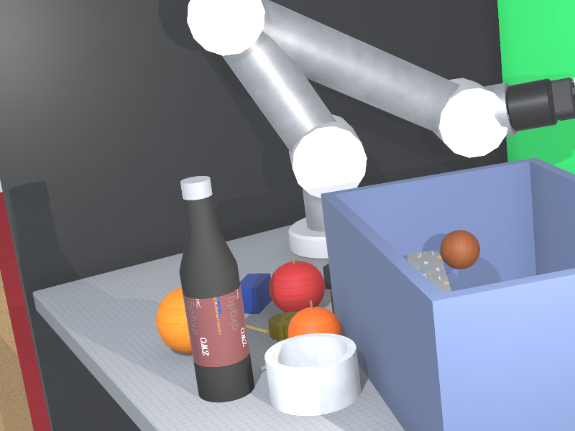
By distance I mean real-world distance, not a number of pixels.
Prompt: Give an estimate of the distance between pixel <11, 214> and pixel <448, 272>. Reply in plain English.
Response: They're about 0.64 m apart.

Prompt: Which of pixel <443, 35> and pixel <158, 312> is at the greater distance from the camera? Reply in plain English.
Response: That's pixel <443, 35>.

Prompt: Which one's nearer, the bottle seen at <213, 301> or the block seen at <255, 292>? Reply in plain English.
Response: The bottle is nearer.

